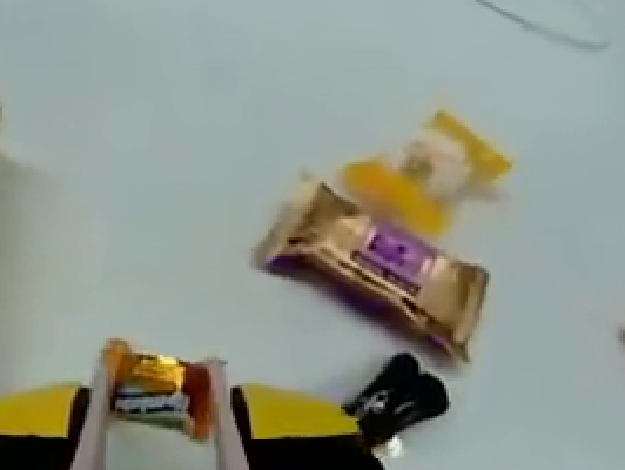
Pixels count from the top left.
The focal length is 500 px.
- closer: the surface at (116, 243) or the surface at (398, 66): the surface at (116, 243)
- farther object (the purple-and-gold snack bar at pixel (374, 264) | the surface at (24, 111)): the surface at (24, 111)
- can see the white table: yep
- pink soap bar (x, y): not found
